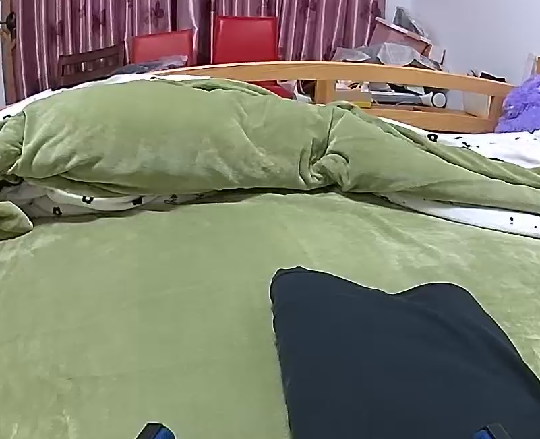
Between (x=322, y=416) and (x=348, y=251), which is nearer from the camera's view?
(x=322, y=416)

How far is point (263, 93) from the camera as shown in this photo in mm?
957

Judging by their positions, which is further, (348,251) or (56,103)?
(56,103)

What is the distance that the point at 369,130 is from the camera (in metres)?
0.87

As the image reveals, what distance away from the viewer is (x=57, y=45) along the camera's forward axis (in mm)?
2167

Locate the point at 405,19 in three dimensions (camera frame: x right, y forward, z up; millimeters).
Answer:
(731, 2163, 1226)

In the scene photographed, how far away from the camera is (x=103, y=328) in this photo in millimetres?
498

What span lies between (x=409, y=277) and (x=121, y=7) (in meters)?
2.38

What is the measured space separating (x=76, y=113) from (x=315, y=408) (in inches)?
29.40

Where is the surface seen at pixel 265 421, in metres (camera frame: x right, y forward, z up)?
(-0.007, 0.356, -0.187)

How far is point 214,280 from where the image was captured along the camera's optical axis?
0.59 m

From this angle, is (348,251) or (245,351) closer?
(245,351)

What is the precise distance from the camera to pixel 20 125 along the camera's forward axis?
77.2 centimetres

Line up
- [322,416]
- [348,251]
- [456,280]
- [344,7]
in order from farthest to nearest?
[344,7] → [348,251] → [456,280] → [322,416]

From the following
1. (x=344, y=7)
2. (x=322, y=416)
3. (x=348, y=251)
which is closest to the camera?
(x=322, y=416)

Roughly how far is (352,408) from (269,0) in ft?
8.23

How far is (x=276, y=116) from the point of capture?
88.2 centimetres

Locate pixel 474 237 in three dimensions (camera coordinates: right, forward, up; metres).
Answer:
(0.379, 0.708, -0.020)

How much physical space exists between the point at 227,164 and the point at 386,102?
1.55 meters

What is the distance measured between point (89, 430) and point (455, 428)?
34.7cm

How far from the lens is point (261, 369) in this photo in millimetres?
423

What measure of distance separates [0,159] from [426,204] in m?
0.89

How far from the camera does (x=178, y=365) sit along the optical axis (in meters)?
0.43
